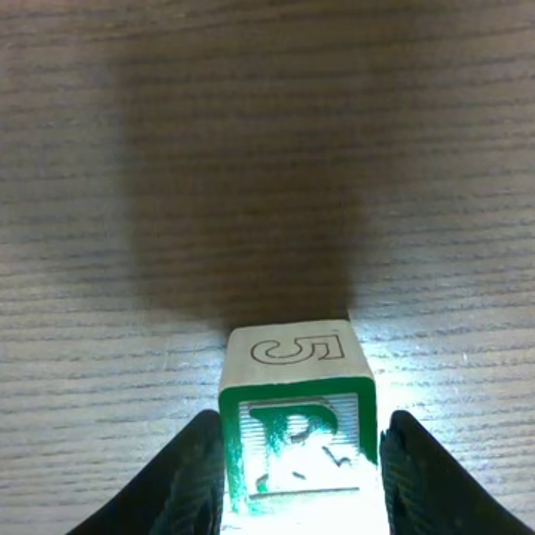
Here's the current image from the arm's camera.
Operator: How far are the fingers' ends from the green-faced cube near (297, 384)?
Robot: About 1.5 cm.
